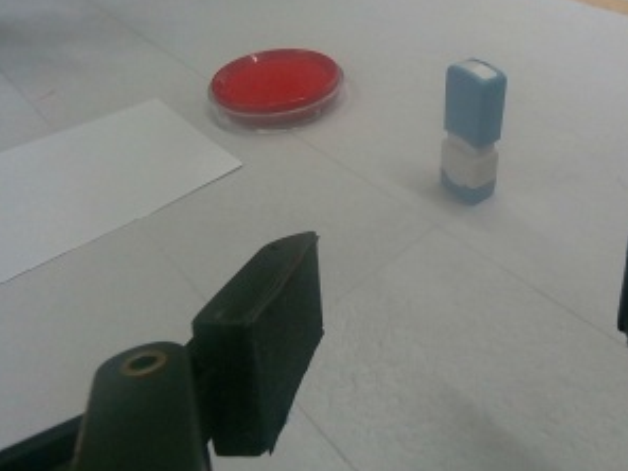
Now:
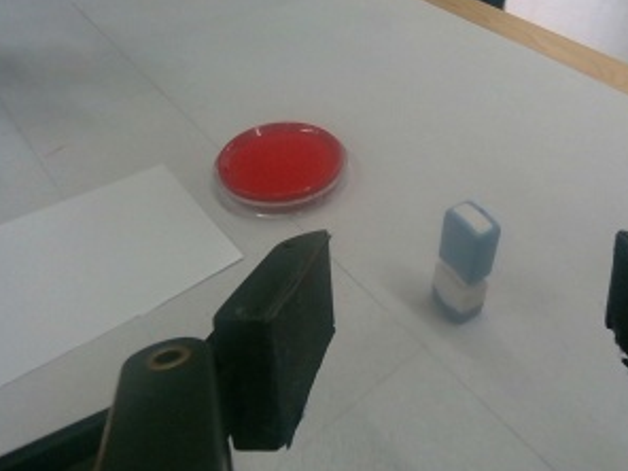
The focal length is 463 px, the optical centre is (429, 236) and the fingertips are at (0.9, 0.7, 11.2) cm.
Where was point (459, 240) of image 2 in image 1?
[463, 92]
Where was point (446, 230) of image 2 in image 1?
[449, 89]
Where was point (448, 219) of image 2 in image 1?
[450, 73]
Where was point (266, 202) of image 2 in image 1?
[262, 114]
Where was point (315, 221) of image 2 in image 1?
[314, 134]
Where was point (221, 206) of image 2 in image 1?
[218, 127]
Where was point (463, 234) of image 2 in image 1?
[467, 83]
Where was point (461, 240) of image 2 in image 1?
[465, 91]
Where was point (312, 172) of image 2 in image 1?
[310, 88]
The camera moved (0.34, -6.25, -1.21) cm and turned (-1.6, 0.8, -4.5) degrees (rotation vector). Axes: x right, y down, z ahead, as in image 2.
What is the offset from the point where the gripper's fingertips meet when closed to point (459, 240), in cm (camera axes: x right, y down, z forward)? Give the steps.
In image 1: (463, 92)
Lens distortion: small
With the camera's turn undone = (463, 92) rotated by (1.6, -0.8, 4.5) degrees = (469, 81)
Disparity in y = 81 − 240 = -159 px
Pixels from centre = 81 − 236 = -155 px
Depth = (focal length × move down − pixels from centre × move ahead) ÷ disparity = (463 × (-6.25) − (-155) × (-1.21)) ÷ (-159) = (-2893.75 − 187.55) ÷ (-159) = -3081.3 ÷ (-159) = 19.4 cm
Right of the camera = (x − centre x) × depth ÷ focal length = (459 − 429) × 19.4 ÷ 463 = 1.3 cm
Down from the camera = (y − centre y) × depth ÷ focal length = (240 − 236) × 19.4 ÷ 463 = 0.2 cm
Offset = (right, down, depth) − fingertips = (1.3, 0.2, 19.4) − (0.9, 0.7, 11.2) = (0.4, -0.5, 8.2) cm
Between the fingers? no
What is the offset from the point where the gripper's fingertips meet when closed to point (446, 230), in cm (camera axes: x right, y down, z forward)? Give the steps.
In image 1: (449, 89)
Lens distortion: small
With the camera's turn undone = (449, 89) rotated by (1.6, -0.8, 4.5) degrees = (455, 77)
Disparity in y = 77 − 230 = -153 px
Pixels from centre = 77 − 236 = -159 px
Depth = (focal length × move down − pixels from centre × move ahead) ÷ disparity = (463 × (-6.25) − (-159) × (-1.21)) ÷ (-153) = (-2893.75 − 192.39) ÷ (-153) = -3086.14 ÷ (-153) = 20.2 cm
Right of the camera = (x − centre x) × depth ÷ focal length = (446 − 429) × 20.2 ÷ 463 = 0.7 cm
Down from the camera = (y − centre y) × depth ÷ focal length = (230 − 236) × 20.2 ÷ 463 = -0.3 cm
Offset = (right, down, depth) − fingertips = (0.7, -0.3, 20.2) − (0.9, 0.7, 11.2) = (-0.2, -1.0, 9.0) cm
Between the fingers? no
